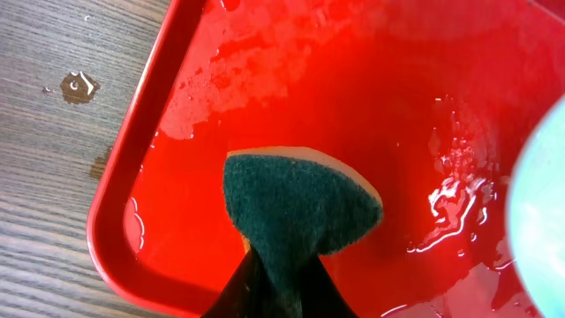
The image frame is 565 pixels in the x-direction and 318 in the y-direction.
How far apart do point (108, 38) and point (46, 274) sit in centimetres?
14.6

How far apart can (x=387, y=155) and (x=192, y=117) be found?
132 mm

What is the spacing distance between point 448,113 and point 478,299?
15.0cm

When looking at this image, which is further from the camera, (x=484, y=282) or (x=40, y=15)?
(x=484, y=282)

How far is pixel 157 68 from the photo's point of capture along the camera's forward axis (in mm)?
157

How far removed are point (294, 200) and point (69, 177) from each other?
6.22 inches

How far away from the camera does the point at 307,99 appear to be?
0.186m

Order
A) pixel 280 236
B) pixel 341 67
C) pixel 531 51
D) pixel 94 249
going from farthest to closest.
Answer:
1. pixel 531 51
2. pixel 341 67
3. pixel 94 249
4. pixel 280 236

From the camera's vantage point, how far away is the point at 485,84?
0.681 ft

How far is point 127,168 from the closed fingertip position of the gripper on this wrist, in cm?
11.6

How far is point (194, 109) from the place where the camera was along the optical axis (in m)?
0.175

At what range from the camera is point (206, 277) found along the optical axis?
18.5cm

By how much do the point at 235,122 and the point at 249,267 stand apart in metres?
0.118

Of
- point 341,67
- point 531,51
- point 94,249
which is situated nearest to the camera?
point 94,249

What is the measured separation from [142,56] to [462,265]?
0.268 m

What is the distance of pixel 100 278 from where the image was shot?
176mm

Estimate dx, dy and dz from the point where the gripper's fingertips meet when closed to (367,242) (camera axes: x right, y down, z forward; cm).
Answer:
(6.1, 2.5, 10.7)

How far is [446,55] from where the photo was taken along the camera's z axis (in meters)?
0.200

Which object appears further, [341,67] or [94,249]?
[341,67]

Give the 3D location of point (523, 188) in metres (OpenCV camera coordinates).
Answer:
(0.188, 0.022, 0.221)

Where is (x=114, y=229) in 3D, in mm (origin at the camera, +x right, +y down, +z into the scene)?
(-100, 41, 168)

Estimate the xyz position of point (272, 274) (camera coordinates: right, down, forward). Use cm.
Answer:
(-0.3, 3.0, 7.6)

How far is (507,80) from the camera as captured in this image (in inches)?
8.28

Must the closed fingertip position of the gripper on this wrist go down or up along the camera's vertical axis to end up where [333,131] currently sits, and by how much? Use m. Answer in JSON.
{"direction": "up", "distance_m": 0.053}

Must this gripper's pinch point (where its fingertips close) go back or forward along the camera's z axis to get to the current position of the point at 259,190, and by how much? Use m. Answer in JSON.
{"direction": "back", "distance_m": 0.018}

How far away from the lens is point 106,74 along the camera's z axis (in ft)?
0.547
